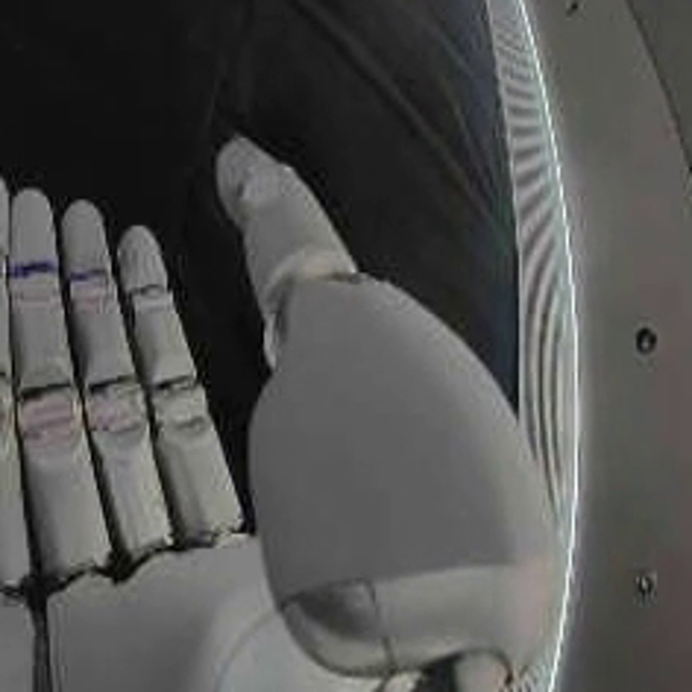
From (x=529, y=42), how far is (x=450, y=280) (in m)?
1.558

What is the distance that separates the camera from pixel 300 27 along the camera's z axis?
89.7 centimetres

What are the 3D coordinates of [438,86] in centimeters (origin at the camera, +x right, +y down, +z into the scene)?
(39.5, -79.6, 143.6)

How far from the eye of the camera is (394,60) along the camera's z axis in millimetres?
1214

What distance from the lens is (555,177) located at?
1715 mm

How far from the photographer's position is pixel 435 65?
56.92 inches

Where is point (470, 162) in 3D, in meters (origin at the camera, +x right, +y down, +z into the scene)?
(0.525, -0.577, 1.538)

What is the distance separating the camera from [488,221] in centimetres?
157.6

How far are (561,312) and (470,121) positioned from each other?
2.437 ft

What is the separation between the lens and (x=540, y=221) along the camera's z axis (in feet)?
5.673

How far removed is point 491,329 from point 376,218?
0.662 metres

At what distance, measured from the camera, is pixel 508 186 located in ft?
6.099

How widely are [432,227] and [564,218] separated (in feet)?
2.744

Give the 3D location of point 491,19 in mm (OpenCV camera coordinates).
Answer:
(1019, -1616, 2177)

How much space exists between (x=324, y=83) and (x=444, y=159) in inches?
23.14

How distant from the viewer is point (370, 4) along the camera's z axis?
3.823 feet

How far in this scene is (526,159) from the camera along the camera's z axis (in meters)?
1.846

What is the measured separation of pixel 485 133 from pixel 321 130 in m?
1.146
